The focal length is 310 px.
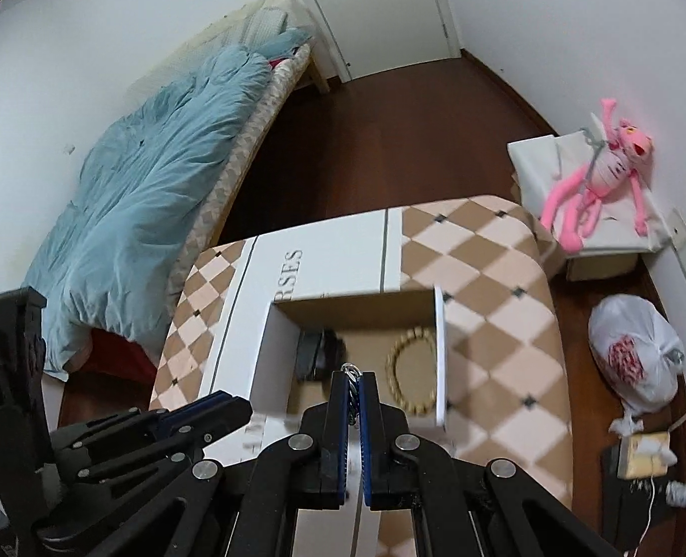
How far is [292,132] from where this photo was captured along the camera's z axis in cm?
175.0

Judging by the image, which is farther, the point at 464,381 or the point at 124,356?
the point at 124,356

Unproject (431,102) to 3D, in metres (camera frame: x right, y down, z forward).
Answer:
(0.467, -0.967, 1.436)

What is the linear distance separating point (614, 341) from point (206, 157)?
3.370 ft

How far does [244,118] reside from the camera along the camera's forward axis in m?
0.873

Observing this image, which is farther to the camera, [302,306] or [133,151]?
[133,151]

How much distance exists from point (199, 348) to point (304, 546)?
0.314m

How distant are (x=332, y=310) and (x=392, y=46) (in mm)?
2267

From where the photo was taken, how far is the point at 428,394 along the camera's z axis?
0.276 meters

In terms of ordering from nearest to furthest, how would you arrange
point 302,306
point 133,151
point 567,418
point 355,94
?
1. point 567,418
2. point 302,306
3. point 133,151
4. point 355,94

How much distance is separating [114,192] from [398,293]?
109.3 cm

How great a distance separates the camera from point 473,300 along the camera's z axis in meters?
0.314

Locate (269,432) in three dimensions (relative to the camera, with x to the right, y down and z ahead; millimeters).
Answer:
(-85, 173, 313)

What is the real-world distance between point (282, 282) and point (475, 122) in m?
1.287

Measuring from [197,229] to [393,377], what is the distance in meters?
0.561

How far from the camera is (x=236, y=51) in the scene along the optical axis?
1207mm

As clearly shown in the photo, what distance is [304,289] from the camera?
1.343 ft

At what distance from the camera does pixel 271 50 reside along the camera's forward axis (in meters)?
1.353

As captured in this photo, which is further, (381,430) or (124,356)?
(124,356)

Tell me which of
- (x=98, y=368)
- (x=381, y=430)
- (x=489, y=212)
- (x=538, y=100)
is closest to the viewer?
(x=381, y=430)

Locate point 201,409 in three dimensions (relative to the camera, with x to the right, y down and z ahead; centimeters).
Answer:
(-8.1, 7.2, 14.9)

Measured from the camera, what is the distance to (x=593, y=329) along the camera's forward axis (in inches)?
21.16

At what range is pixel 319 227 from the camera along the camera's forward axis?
18.38 inches
